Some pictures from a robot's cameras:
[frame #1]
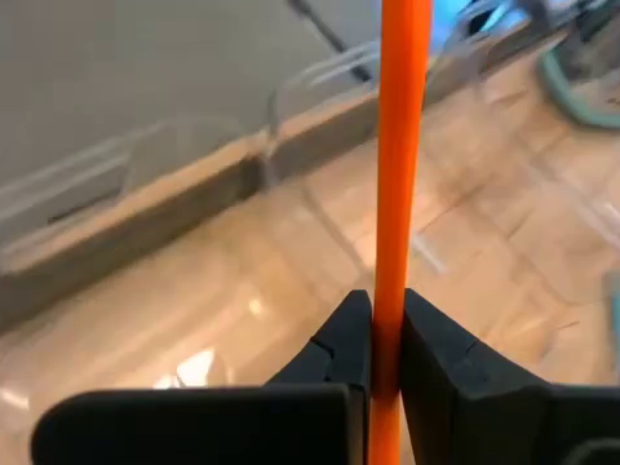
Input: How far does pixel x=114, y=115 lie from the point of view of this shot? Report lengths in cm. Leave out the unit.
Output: 30.8
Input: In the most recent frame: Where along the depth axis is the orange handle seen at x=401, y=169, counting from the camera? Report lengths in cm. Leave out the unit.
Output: 7.3
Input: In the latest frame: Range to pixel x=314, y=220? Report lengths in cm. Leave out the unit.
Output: 31.0
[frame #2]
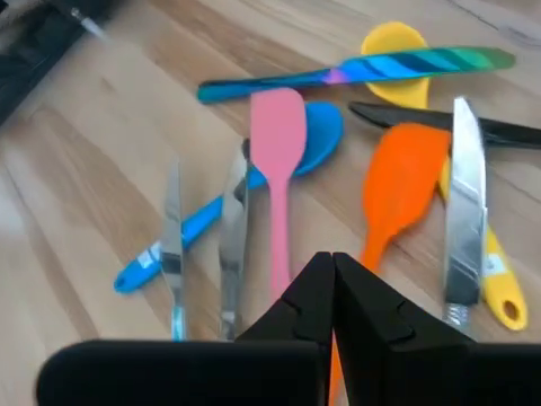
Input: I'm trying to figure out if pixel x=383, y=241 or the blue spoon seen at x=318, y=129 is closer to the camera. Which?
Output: pixel x=383, y=241
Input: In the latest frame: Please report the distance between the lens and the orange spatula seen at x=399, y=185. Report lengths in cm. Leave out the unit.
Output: 20.6
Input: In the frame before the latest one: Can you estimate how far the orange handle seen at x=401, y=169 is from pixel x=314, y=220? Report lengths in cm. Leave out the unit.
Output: 23.7
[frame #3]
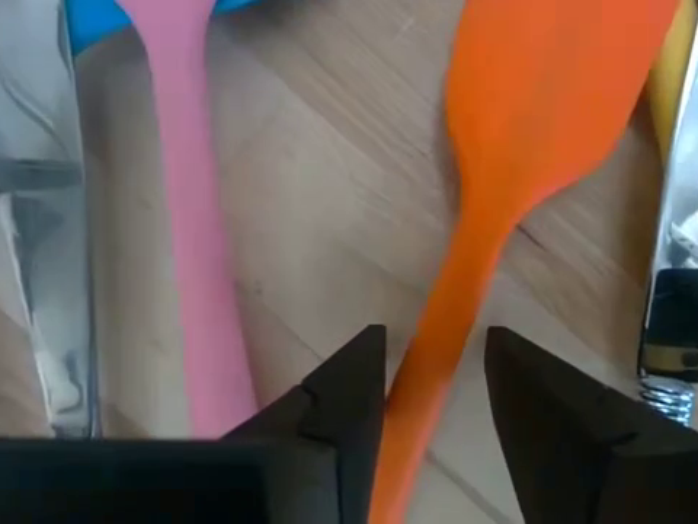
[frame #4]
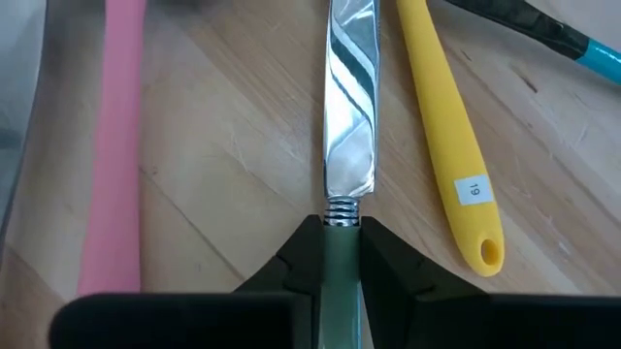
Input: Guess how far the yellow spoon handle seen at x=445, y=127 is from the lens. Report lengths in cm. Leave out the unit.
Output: 11.4
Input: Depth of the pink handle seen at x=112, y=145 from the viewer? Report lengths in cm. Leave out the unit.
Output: 9.7
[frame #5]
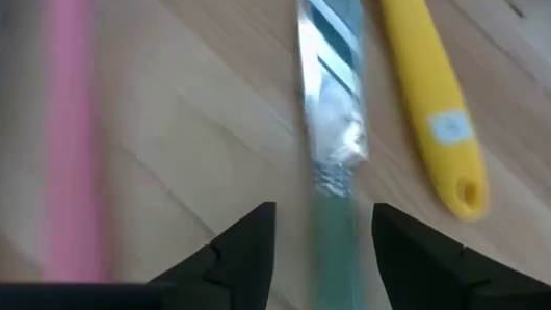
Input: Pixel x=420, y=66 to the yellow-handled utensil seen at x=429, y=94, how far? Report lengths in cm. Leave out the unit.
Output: 1.0
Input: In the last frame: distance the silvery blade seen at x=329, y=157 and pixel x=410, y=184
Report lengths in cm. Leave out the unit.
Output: 3.2
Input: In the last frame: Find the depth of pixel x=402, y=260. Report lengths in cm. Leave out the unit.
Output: 8.1
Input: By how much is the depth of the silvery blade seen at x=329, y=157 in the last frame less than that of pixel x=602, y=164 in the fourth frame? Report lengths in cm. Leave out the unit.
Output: 2.1
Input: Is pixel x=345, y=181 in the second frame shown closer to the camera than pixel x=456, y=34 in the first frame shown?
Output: yes
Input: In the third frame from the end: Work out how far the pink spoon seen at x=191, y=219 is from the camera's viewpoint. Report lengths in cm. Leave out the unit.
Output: 10.4
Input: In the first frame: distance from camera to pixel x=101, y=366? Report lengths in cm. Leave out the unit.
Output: 23.7
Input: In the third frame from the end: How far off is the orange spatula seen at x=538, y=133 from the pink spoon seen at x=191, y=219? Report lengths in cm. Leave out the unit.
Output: 7.6
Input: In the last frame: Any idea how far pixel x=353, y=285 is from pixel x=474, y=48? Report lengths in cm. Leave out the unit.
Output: 9.9
